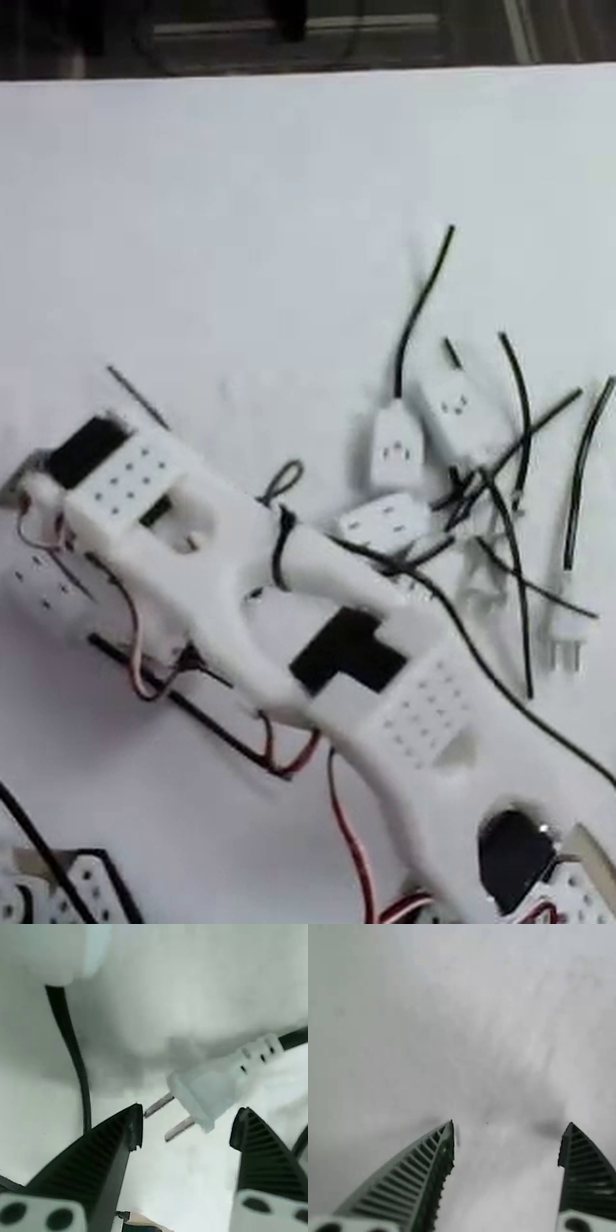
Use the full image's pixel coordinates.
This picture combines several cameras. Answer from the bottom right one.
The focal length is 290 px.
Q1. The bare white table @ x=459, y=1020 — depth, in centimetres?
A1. around 12.3 centimetres

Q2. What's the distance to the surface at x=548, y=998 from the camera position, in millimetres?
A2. around 118 millimetres

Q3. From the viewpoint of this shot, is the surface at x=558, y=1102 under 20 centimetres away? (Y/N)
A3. Y

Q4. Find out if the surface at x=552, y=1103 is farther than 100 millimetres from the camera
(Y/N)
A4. Y

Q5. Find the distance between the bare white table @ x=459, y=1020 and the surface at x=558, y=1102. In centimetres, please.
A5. around 5.5 centimetres

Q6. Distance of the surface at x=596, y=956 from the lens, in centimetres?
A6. around 11.3 centimetres

